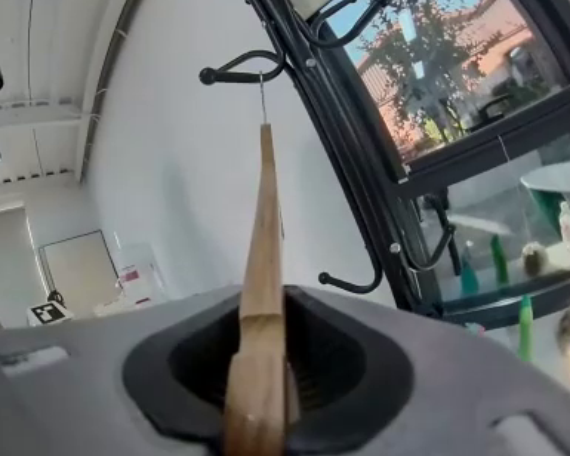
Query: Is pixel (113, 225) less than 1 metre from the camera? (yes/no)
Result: No.
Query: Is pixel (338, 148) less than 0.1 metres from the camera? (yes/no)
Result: No.
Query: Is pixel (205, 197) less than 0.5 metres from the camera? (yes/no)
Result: No.
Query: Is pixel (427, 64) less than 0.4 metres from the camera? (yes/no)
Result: No.
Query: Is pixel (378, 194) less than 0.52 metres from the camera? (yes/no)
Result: Yes.
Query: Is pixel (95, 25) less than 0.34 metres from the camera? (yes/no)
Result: No.
